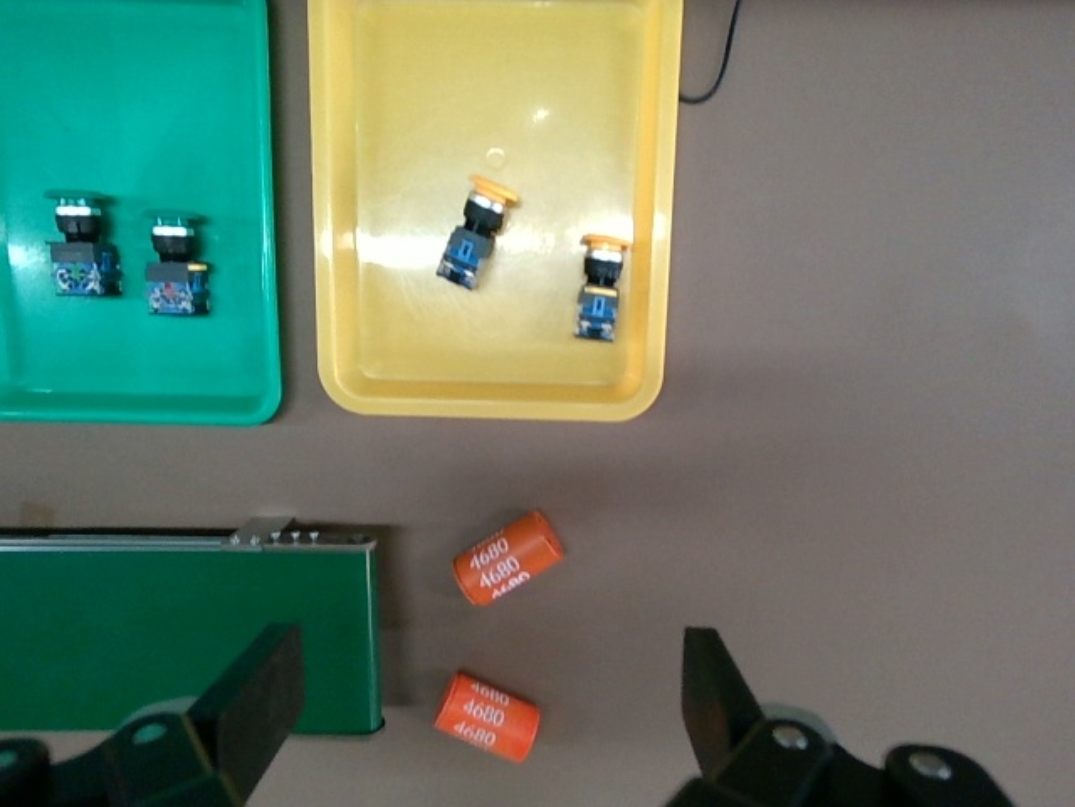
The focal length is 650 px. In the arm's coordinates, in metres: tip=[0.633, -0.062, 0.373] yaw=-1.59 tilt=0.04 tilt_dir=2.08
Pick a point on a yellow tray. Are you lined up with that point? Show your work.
Yellow tray: pixel (543, 96)
Spot straight below the gripper: (539, 422)
Gap right in the picture ≈ 0.006 m
Gap up in the picture ≈ 0.245 m
Picture right, in the arm's axes = (cos(yaw), sin(yaw)) = (cos(-1.59), sin(-1.59)) = (-0.019, -1.000)
Picture up, in the arm's axes = (-sin(yaw), cos(yaw)) = (1.000, -0.019)
Move = gap right · picture right + gap up · picture up = 0.006 · (-0.019, -1.000) + 0.245 · (1.000, -0.019) = (0.245, -0.011) m
New position = tip + move = (0.633, -0.062) + (0.245, -0.011) = (0.878, -0.073) m
Length of the move = √(0.245² + (-0.011)²) = 0.245 m
Lined up (within 0.02 m)? 0.245 ≥ 0.02, so no
